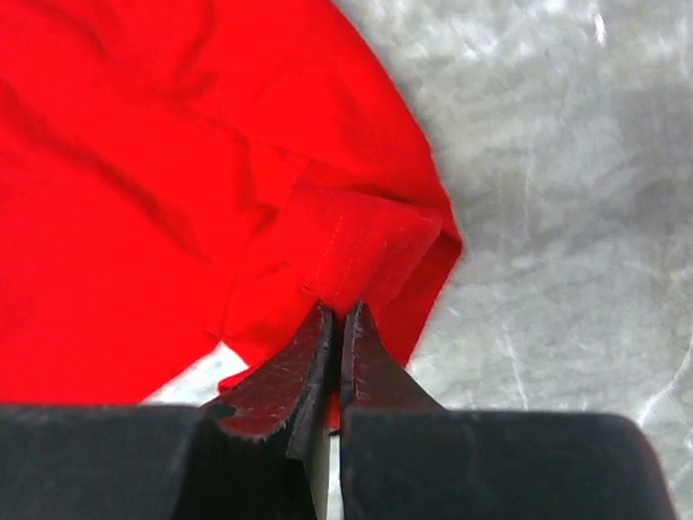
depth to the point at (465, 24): 8 in
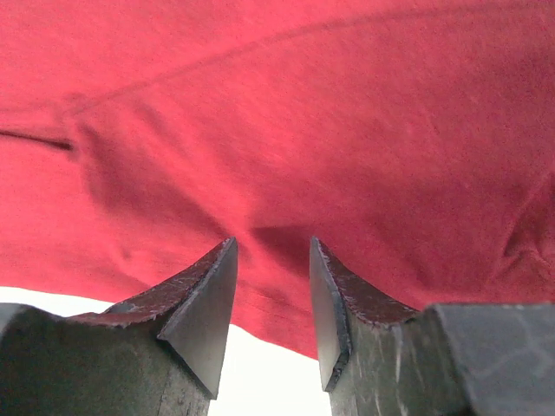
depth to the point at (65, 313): 9 in
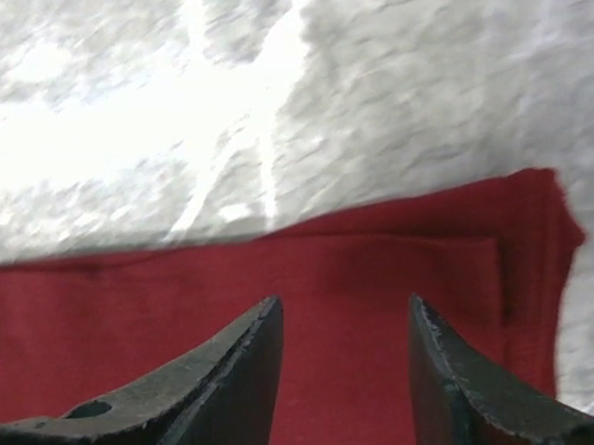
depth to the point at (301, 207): 7 in
